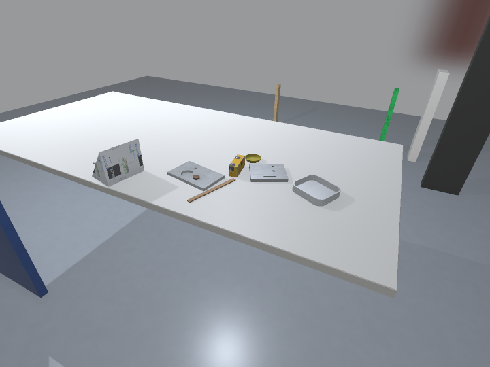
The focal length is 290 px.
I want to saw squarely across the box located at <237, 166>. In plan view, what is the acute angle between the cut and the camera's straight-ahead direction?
73°
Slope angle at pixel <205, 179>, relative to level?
0°
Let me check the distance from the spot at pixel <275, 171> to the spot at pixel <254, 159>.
14 cm
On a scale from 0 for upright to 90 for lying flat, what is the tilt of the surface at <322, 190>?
90°
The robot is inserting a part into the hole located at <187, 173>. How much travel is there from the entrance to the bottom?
1 cm
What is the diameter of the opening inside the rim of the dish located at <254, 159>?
6 cm
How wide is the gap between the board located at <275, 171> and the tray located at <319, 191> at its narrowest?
4 cm
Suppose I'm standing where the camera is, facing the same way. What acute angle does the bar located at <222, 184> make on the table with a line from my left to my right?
45°
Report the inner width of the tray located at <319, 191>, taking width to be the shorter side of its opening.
12 cm
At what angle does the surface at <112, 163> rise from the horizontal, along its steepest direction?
90°
